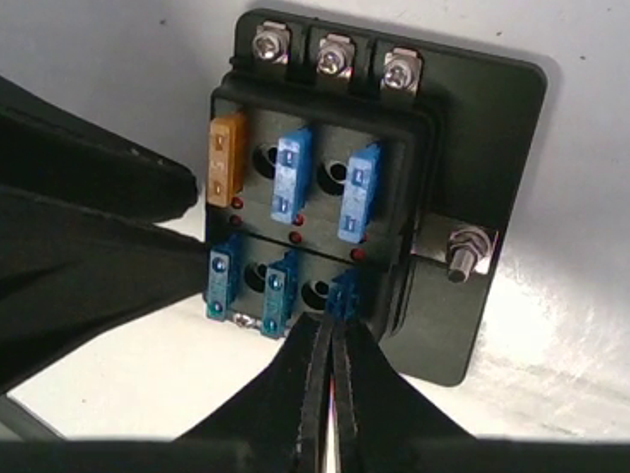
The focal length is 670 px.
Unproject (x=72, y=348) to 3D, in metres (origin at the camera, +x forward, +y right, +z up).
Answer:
(0.157, -0.056, -0.026)

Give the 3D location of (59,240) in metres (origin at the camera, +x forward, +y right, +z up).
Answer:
(0.135, -0.050, -0.001)

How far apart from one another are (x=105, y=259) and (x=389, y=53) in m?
0.075

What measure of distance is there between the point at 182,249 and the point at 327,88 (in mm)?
49

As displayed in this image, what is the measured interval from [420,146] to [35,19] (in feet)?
0.360

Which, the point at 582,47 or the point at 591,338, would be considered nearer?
the point at 582,47

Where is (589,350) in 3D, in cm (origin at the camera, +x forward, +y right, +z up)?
(16.3, 6.8, -2.8)

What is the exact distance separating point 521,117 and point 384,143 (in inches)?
1.20

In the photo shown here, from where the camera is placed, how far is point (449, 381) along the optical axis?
0.178 meters

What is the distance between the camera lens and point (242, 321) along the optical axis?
0.551 feet

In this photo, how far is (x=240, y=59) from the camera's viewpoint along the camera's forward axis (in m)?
0.155

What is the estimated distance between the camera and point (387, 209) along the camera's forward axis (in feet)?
0.473

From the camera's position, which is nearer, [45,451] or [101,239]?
[45,451]

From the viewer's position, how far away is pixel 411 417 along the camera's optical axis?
8.6cm

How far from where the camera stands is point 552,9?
135 mm

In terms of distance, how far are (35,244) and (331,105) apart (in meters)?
0.066

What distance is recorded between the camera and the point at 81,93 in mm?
185

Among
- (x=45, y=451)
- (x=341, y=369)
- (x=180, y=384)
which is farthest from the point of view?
(x=180, y=384)

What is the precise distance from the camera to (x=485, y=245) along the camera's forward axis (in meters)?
0.155

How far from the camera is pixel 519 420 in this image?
0.586ft

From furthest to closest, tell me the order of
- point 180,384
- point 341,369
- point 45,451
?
point 180,384 → point 341,369 → point 45,451

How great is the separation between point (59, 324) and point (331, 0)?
9.5cm
